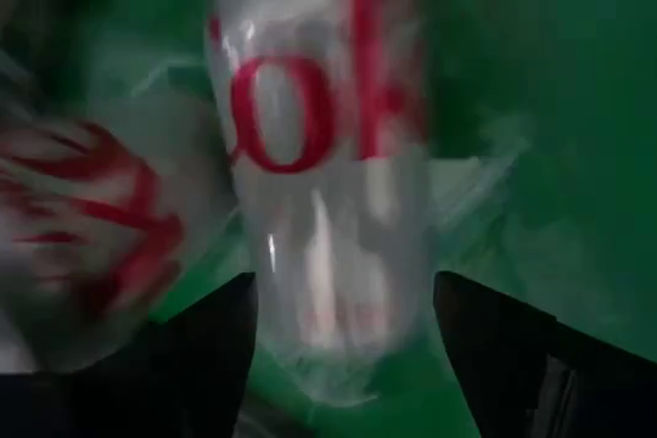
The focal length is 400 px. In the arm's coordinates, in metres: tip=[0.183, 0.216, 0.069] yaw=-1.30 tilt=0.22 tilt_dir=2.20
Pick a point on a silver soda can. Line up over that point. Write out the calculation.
Silver soda can: pixel (305, 55)
Spot straight below the gripper: (350, 259)
Error right in the picture ≈ -0.013 m
Error up in the picture ≈ 0.061 m
Picture right, in the arm's axes = (cos(yaw), sin(yaw)) = (cos(-1.30), sin(-1.30)) = (0.267, -0.964)
Picture up, in the arm's axes = (-sin(yaw), cos(yaw)) = (0.964, 0.267)
Move = error right * picture right + error up * picture up = -0.013 * (0.267, -0.964) + 0.061 * (0.964, 0.267) = (0.055, 0.029) m
Target = tip + move = (0.183, 0.216) + (0.055, 0.029) = (0.238, 0.245) m
Distance to move = sqrt(0.055^2 + 0.029^2) = 0.062 m
Lined up already (within 0.02 m)? 0.062 >= 0.02, so no
